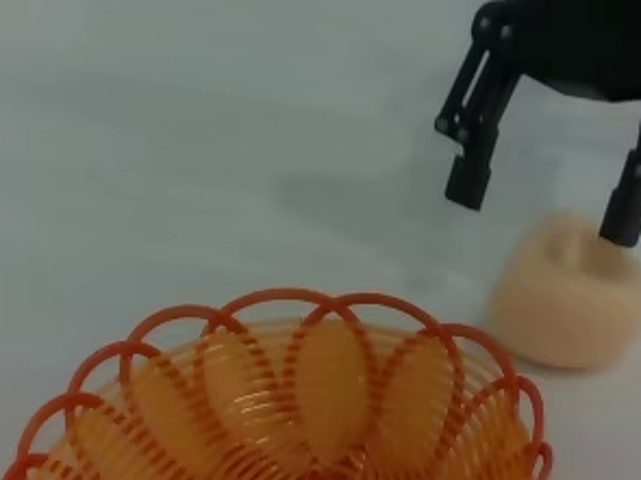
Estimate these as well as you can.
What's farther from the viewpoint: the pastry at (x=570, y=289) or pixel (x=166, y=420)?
the pastry at (x=570, y=289)
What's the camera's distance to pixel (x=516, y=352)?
0.504 meters
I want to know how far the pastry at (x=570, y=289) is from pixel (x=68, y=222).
0.220 meters
